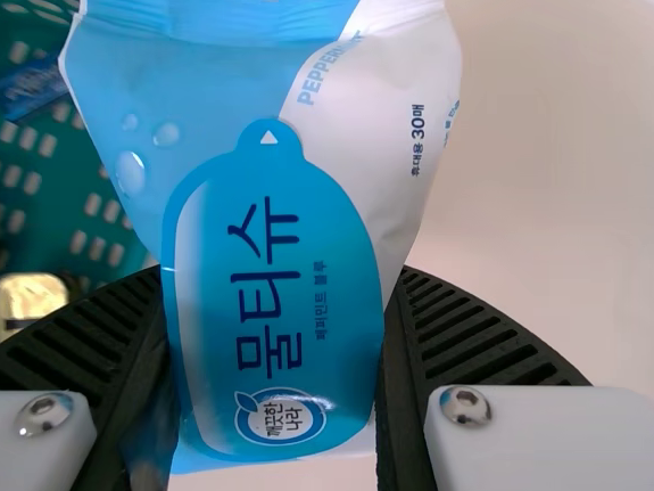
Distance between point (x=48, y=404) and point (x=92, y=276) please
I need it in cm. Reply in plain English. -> Best guess: 38.2 cm.
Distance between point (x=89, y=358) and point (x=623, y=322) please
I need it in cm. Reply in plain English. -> Best guess: 40.1 cm.
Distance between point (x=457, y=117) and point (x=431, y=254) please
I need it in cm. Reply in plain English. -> Best guess: 10.3 cm.
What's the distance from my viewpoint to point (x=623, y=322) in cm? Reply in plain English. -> Estimated at 36.3 cm.
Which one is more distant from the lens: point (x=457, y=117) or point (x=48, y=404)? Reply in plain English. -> Point (x=457, y=117) is the farther one.
